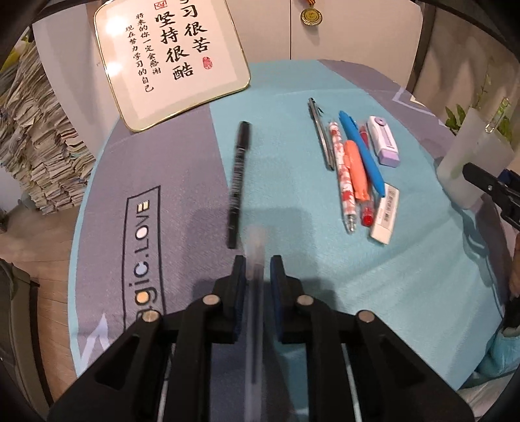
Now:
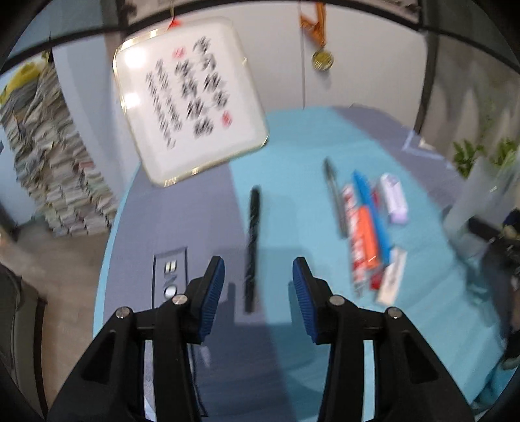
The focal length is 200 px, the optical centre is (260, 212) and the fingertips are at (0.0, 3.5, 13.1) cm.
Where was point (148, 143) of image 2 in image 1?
[126, 89]
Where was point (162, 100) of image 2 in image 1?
[141, 48]
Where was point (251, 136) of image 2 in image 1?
[232, 78]
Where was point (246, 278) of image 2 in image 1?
[227, 210]
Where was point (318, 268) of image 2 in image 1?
[304, 200]
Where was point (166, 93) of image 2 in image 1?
[146, 41]
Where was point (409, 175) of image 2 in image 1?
[398, 122]
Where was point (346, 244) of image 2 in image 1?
[333, 177]
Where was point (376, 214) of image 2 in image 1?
[364, 150]
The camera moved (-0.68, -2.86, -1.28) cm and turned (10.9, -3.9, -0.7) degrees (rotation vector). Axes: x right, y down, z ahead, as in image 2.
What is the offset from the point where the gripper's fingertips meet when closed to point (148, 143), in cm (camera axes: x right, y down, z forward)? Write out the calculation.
Same point in image 1: (126, 89)
Lens distortion: too large to triangulate
Estimated depth ≈ 23.1 cm
Right of the camera ≈ -15.4 cm
Down from the camera ≈ -9.4 cm
From the fingertips = (right, down, depth) - fingertips = (-15.4, -9.4, 23.1) - (0.0, 3.5, 13.1) = (-15.4, -12.9, 10.0) cm
Would the fingertips close on that exact spot? no
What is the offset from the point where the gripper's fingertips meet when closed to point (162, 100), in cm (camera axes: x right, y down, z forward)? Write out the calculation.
Same point in image 1: (141, 48)
Lens distortion: too large to triangulate
Estimated depth ≈ 21.8 cm
Right of the camera ≈ -13.6 cm
Down from the camera ≈ -15.3 cm
From the fingertips = (right, down, depth) - fingertips = (-13.6, -15.3, 21.8) - (0.0, 3.5, 13.1) = (-13.6, -18.8, 8.7) cm
Would the fingertips close on that exact spot? no
